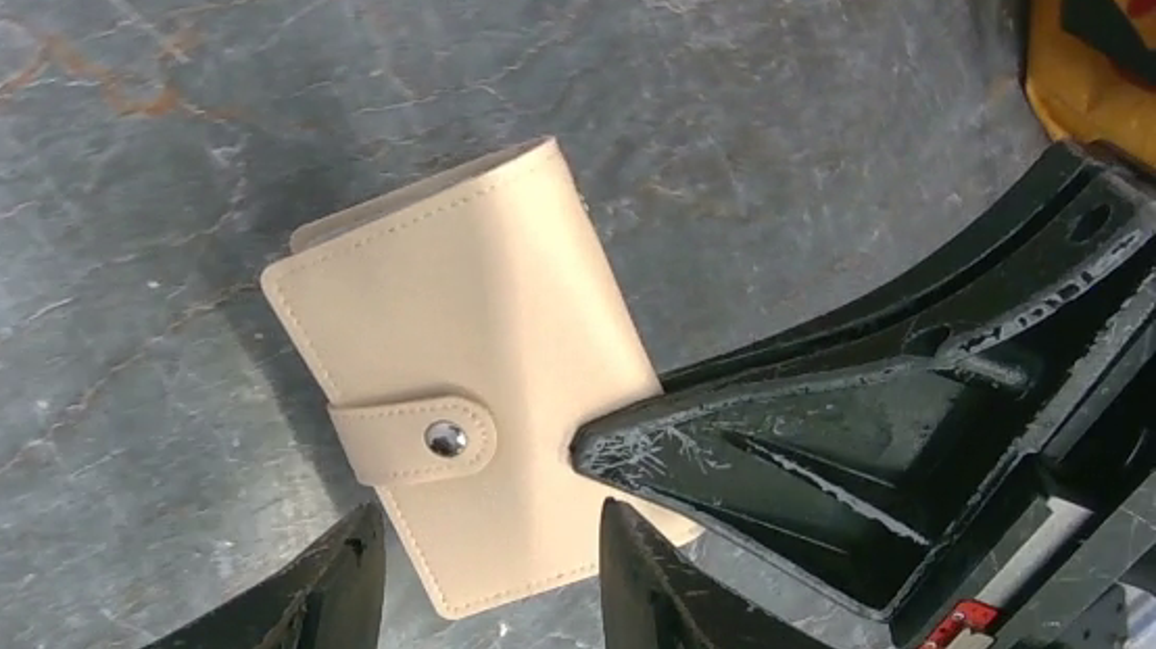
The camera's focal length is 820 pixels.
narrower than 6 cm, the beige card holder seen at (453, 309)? nope
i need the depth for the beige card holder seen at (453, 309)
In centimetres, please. 18.5
